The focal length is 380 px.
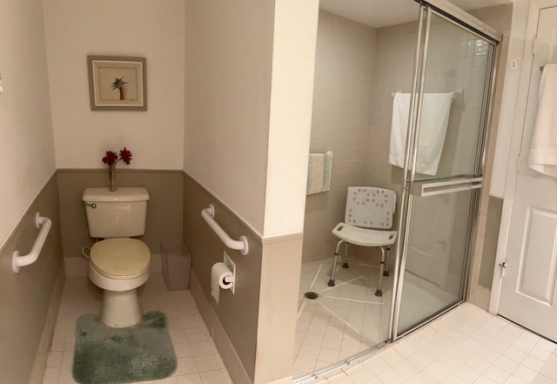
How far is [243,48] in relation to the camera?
161cm

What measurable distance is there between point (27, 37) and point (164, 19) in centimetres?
96

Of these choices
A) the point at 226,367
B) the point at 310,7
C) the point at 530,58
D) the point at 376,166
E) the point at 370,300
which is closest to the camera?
the point at 310,7

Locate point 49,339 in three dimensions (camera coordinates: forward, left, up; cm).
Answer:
(196, 119, -76)

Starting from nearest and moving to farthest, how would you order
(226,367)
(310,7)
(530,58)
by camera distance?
(310,7)
(226,367)
(530,58)

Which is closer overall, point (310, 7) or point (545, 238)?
point (310, 7)

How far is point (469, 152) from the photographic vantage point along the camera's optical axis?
2.46 meters

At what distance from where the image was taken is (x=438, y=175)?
7.33 ft

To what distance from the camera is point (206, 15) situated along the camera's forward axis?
2129 millimetres

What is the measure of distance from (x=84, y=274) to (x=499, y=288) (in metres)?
2.90

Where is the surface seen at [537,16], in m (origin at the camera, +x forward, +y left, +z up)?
(2.24, -1.54, 1.04)

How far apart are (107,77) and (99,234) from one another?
3.47 ft

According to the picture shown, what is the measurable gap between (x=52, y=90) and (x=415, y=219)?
2410mm

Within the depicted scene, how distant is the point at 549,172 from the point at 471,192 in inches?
17.9

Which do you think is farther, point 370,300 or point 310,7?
point 370,300

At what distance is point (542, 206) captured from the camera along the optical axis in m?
2.26

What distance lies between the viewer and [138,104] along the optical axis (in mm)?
2627

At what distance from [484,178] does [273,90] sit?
72.0 inches

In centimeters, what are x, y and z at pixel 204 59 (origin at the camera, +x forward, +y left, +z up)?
(220, 43, 77)

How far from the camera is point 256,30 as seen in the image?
1.48 meters

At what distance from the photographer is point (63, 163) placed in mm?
2570

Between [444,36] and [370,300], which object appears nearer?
[444,36]

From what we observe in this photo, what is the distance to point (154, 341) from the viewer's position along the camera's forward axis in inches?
81.3
